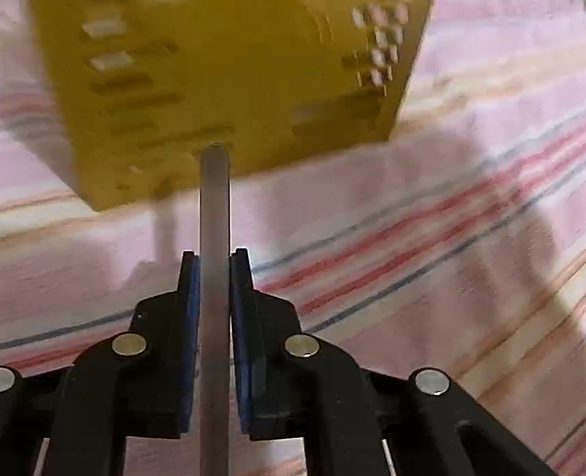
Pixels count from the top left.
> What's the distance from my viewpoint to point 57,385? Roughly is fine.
~7 centimeters
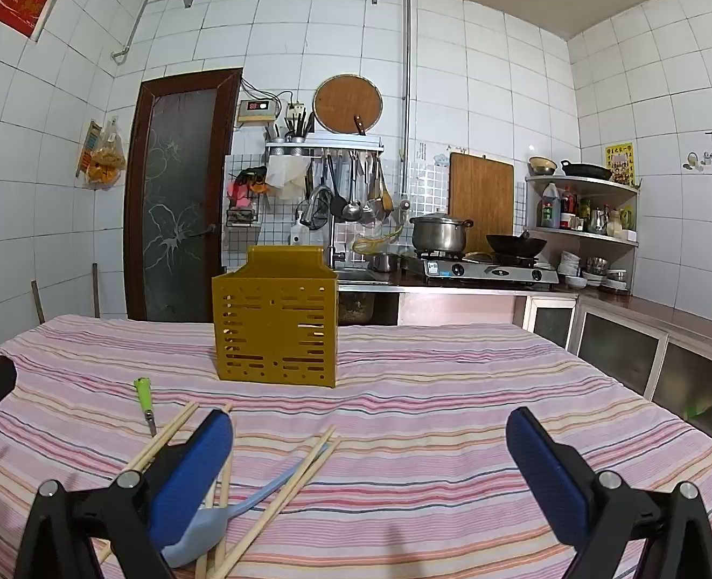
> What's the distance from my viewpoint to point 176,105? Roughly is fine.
~149 centimeters
